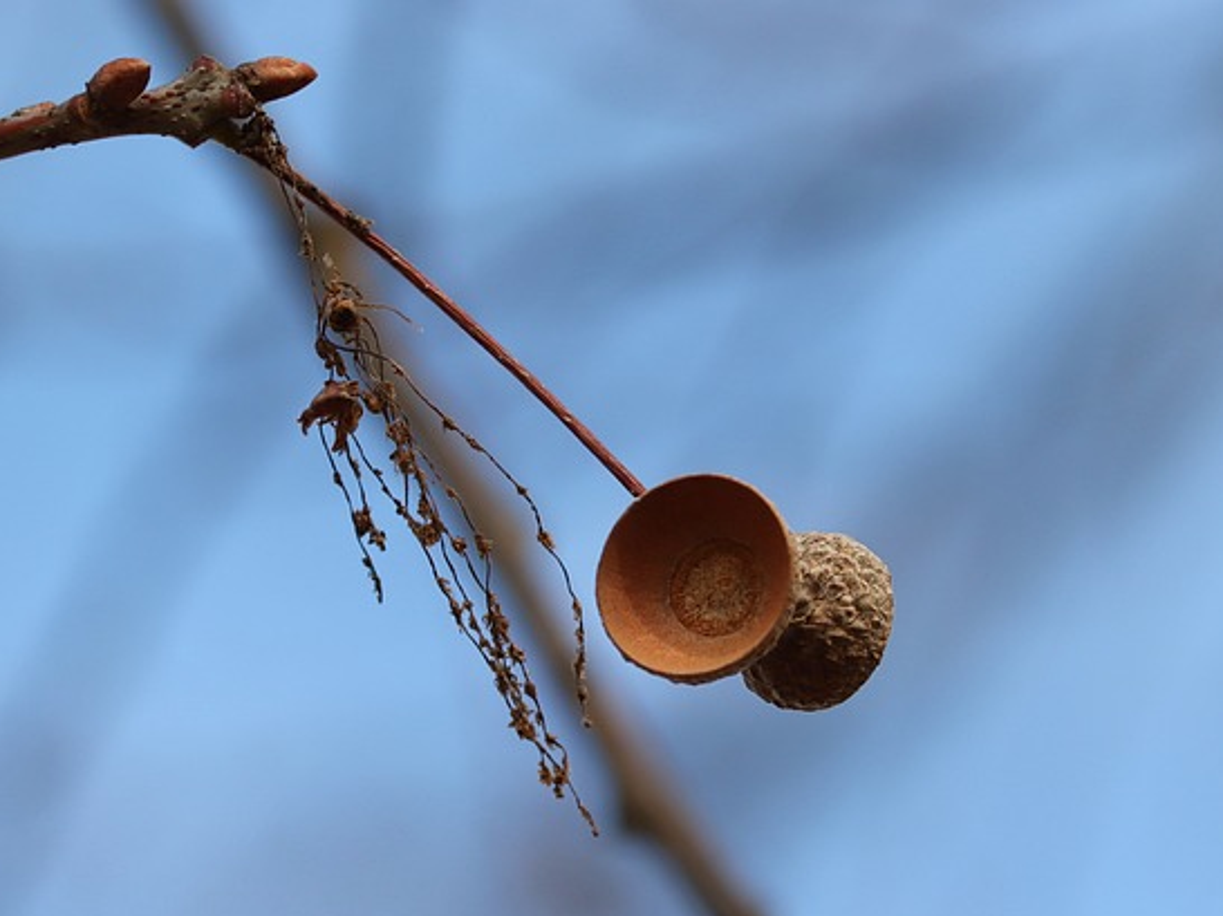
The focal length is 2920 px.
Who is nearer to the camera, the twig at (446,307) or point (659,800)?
The twig at (446,307)
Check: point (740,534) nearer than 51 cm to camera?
Yes
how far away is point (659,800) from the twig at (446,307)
Approx. 8.1 cm
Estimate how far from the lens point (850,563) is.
Approx. 25.2 cm
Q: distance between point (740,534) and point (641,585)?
Approx. 0.9 cm
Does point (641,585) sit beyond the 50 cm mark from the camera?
No
